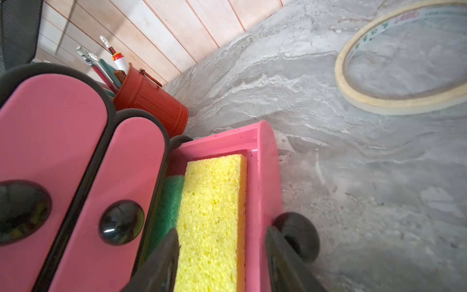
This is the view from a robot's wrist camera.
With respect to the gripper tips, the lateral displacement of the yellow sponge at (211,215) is 1.3 cm left.
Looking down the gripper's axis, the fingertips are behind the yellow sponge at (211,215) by 5.2 cm.
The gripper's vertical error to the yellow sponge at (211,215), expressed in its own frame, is 4.2 cm down.
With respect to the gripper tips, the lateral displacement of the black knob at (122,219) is 7.7 cm left.
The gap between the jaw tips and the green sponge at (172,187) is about 11.7 cm.
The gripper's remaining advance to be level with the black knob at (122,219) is 2.2 cm.
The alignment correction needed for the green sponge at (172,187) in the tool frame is 6.3 cm left and 4.3 cm down.
